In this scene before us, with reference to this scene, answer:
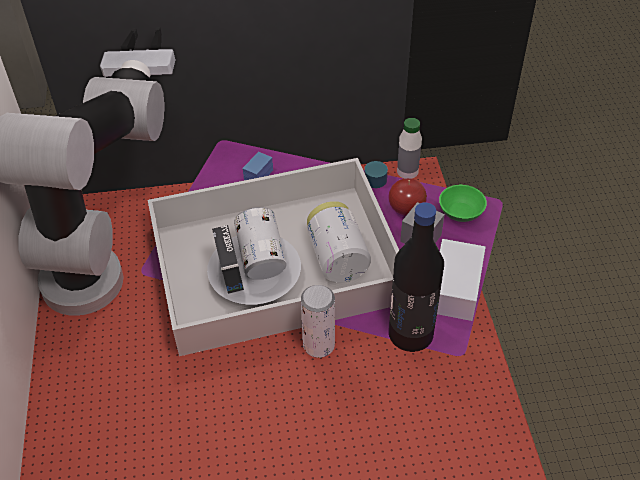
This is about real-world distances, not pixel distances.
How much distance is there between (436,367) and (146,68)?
0.79 meters

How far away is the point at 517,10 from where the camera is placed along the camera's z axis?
2.54 m

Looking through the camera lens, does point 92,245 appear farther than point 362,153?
No

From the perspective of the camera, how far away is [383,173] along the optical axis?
1.61 meters

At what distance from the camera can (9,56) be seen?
2919mm

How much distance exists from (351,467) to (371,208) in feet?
1.61

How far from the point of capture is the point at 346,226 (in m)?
1.44

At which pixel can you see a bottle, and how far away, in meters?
[409,149], 1.588 meters

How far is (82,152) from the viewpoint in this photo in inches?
50.03

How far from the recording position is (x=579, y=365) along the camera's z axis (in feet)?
7.62

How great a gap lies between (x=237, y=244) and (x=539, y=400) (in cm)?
113.1

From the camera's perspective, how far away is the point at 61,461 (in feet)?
4.11

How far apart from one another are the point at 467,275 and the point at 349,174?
327 millimetres

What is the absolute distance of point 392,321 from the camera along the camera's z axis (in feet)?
4.43

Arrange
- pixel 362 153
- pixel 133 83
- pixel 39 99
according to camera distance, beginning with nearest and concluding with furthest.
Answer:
pixel 133 83
pixel 362 153
pixel 39 99

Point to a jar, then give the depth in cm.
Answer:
[337,242], 141.8 cm

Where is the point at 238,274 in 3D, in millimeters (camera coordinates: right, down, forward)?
(-137, 58, 1400)

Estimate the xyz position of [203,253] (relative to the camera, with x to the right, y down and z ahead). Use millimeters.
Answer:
(-213, 25, 1520)

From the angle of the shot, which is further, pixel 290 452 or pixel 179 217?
pixel 179 217
